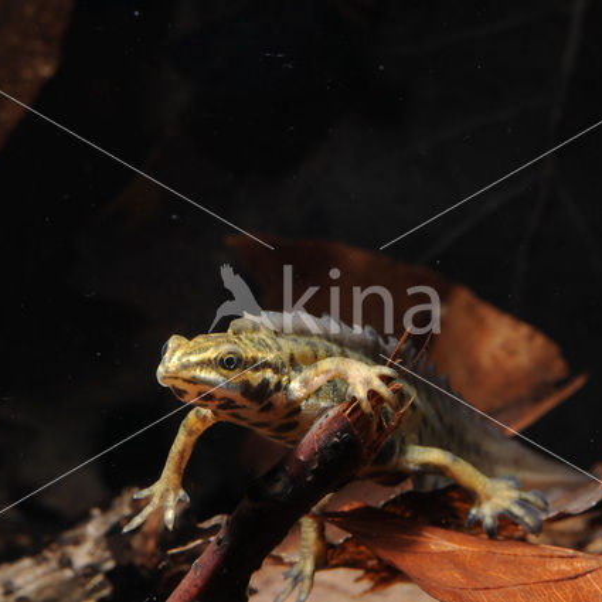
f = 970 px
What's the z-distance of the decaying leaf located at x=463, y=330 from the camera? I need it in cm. 10.4 centimetres
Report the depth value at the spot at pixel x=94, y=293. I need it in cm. 9.2 centimetres
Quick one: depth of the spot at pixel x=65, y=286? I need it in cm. 9.1 centimetres
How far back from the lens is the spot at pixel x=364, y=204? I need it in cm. 10.1 centimetres
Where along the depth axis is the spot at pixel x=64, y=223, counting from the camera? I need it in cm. 9.2 centimetres
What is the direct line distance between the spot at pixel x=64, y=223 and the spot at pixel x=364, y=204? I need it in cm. 3.0 centimetres
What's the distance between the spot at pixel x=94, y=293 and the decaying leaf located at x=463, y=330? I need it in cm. 3.9 centimetres
